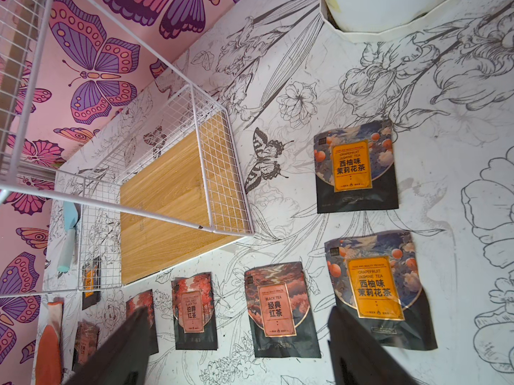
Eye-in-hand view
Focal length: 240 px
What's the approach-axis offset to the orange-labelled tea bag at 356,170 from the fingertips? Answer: Approx. 17.2 cm.
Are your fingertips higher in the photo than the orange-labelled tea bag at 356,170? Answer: Nope.
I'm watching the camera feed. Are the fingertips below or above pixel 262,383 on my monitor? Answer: Above.
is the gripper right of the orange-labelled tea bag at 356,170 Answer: nope
